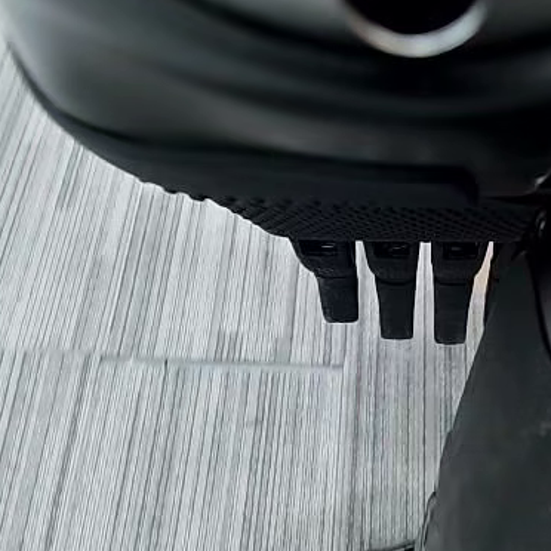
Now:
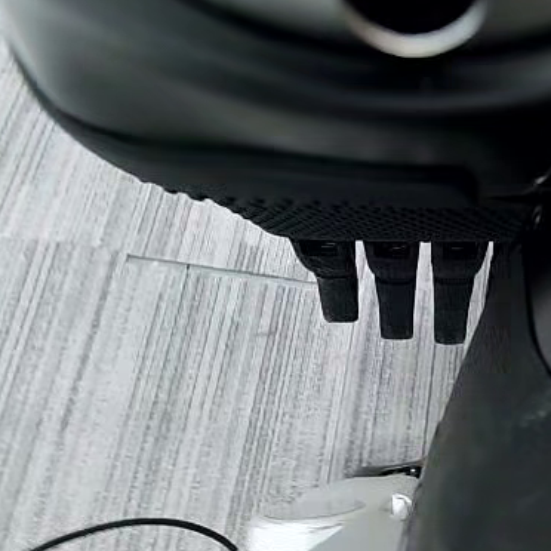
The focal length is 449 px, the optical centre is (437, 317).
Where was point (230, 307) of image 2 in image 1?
[213, 399]
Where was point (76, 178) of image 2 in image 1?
[39, 281]
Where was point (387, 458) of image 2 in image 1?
[388, 538]
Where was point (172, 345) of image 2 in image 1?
[156, 445]
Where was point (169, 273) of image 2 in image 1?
[146, 370]
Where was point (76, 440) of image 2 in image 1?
out of view
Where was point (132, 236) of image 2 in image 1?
[104, 335]
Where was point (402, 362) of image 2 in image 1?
[393, 435]
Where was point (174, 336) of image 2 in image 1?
[157, 436]
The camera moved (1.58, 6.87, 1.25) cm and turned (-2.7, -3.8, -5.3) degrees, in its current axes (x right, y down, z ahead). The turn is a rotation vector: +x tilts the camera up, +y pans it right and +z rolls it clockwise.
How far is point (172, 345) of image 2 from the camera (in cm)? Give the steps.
In image 1: (156, 445)
Lens distortion: small
With the camera's turn undone = (156, 445) rotated by (2.7, 3.8, 5.3) degrees = (190, 394)
Parallax in y = 394 - 345 = 49 px
Pixels from centre = 394 - 317 = 77 px
Depth = (focal length * move down - pixels from centre * move ahead) / parallax = (449 * 6.87 - 77 * 1.25) / 49 = (3084.63 - 96.25) / 49 = 2988.38 / 49 = 61.0 cm
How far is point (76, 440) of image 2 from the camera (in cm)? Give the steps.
In image 1: out of view, so can't triangulate
Depth ≈ 57.4 cm
